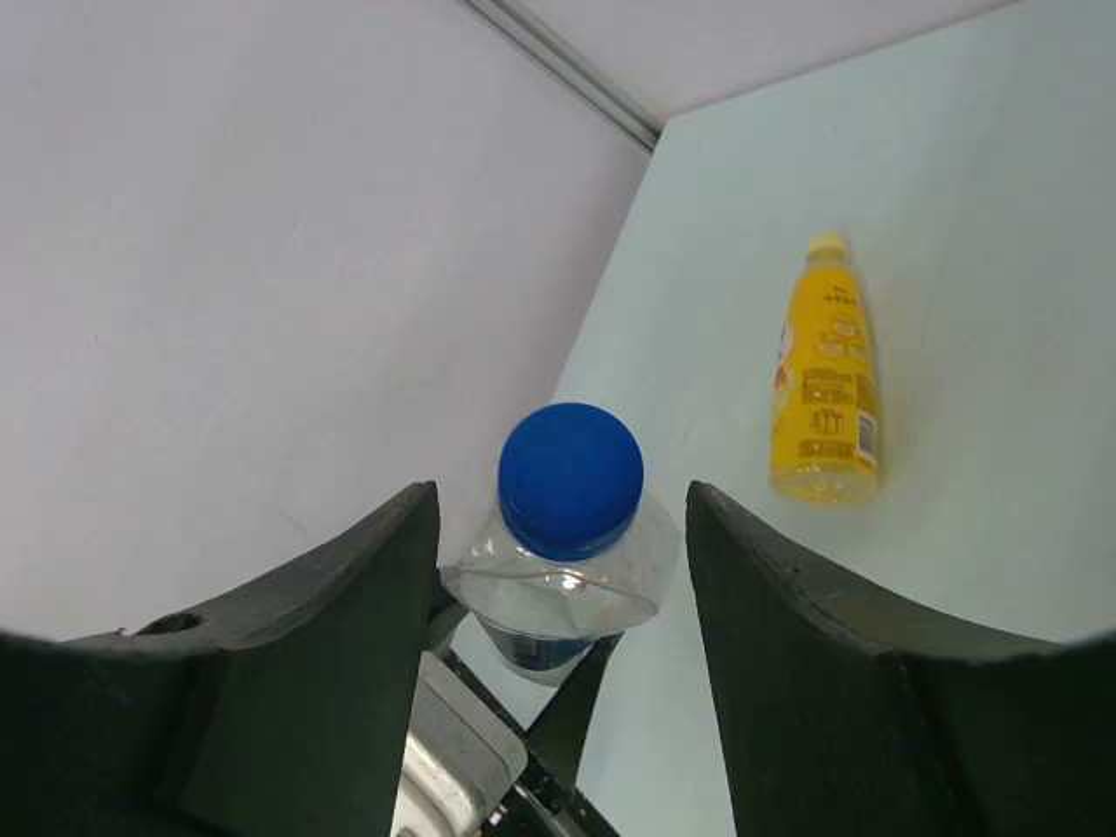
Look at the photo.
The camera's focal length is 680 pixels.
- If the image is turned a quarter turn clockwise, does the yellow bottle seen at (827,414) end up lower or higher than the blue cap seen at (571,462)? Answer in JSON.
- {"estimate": "lower"}
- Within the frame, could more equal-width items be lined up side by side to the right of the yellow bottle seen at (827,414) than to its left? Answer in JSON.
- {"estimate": "no"}
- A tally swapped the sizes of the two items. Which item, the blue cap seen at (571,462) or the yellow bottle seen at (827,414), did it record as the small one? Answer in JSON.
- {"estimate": "the yellow bottle"}
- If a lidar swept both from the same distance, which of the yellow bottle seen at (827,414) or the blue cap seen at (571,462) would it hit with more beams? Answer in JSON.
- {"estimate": "the yellow bottle"}
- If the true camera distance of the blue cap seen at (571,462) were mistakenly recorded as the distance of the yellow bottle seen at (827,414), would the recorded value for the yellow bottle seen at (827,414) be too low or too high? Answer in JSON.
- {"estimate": "too low"}
